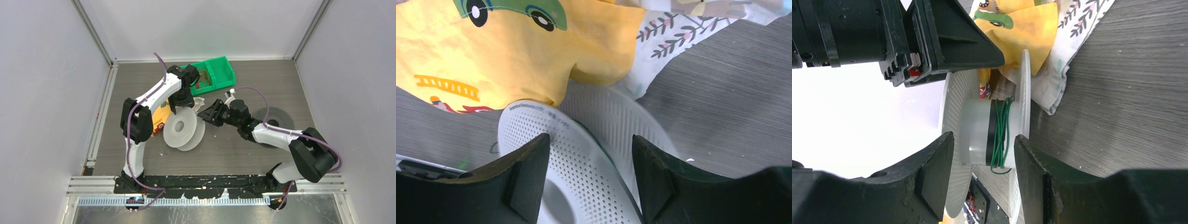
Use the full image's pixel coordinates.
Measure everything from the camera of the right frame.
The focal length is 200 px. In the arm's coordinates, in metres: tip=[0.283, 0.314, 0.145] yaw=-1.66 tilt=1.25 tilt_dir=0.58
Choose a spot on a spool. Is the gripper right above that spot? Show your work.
Spool: at (976, 133)
Going straight down, the gripper lands at: (1097, 128)
Error right in the picture ≈ -0.067 m
Error up in the picture ≈ -0.005 m
Picture right, in the arm's axes = (cos(yaw), sin(yaw)) = (cos(-1.66), sin(-1.66)) = (-0.089, -0.996)
Picture up, in the arm's axes = (-sin(yaw), cos(yaw)) = (0.996, -0.089)
Move = error right × picture right + error up × picture up = -0.067 × (-0.089, -0.996) + (-0.005) × (0.996, -0.089) = (0.001, 0.067) m
Goal = tip + move = (0.283, 0.314) + (0.001, 0.067) = (0.284, 0.381) m
Length of the move = √(0.001² + 0.067²) = 0.067 m
Lined up (within 0.02 m)? 0.067 ≥ 0.02, so no
